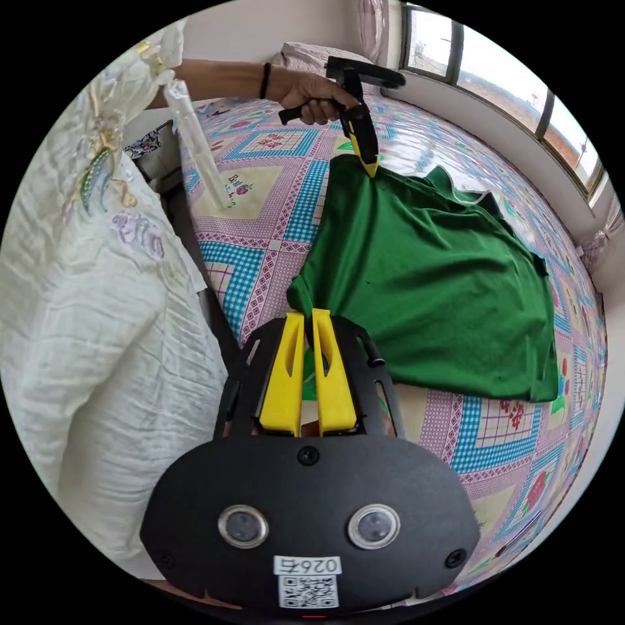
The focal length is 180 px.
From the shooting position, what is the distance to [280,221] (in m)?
0.290

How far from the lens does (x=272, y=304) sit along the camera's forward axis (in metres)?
0.244

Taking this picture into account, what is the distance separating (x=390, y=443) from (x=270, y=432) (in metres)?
0.042

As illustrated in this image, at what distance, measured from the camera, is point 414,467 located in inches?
1.53

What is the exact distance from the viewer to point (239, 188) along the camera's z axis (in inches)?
13.40

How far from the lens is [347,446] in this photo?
4.7cm

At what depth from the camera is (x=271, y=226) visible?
0.943 feet

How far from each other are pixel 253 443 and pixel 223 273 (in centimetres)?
27.2

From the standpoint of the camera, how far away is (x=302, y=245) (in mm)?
268

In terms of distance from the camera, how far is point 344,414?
0.205ft

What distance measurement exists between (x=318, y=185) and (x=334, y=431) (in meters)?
0.397

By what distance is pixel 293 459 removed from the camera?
0.144ft

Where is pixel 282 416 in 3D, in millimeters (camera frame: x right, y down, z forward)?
(-12, 37, 62)

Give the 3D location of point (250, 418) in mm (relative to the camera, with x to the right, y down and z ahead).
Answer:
(-24, 38, 60)

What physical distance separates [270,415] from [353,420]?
0.031 metres

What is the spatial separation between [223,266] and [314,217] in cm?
17.2

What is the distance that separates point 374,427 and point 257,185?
459mm

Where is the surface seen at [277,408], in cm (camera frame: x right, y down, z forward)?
(-1.4, 3.5, 6.5)
